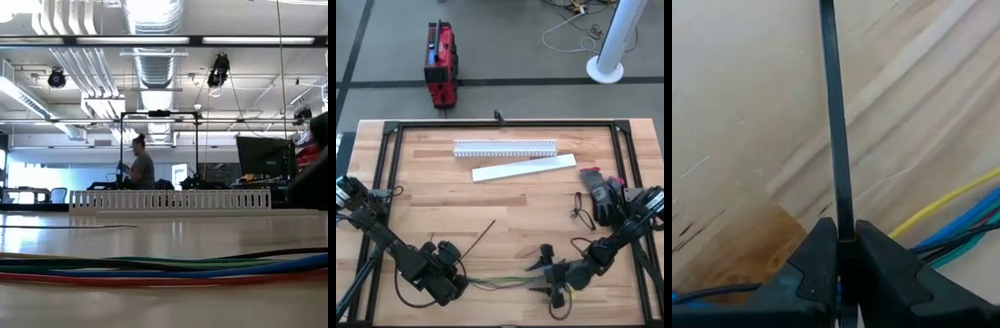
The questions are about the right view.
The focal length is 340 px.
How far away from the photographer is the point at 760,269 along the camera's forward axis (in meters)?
0.121

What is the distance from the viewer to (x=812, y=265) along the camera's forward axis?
0.237 ft

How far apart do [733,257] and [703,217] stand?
18mm

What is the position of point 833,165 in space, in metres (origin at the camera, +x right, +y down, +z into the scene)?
(-0.001, 0.000, 0.122)

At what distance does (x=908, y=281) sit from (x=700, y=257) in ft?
0.266

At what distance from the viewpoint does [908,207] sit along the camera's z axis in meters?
0.130

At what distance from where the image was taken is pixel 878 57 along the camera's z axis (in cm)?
12.6

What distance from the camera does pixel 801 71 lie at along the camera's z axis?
0.398ft

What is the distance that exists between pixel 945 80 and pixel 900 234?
60mm

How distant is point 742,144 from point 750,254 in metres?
0.040

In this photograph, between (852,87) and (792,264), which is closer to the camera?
(792,264)

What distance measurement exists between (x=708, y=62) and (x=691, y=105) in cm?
1.6

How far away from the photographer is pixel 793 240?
0.123m

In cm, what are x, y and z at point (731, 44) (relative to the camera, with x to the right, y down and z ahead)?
(-3.6, -4.1, 11.6)

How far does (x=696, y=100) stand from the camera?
4.53 inches

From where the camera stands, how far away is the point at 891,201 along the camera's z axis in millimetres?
129

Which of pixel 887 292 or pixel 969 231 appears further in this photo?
pixel 969 231

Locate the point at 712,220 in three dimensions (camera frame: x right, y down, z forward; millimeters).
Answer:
(-44, 20, 117)

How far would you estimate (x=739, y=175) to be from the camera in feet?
0.388
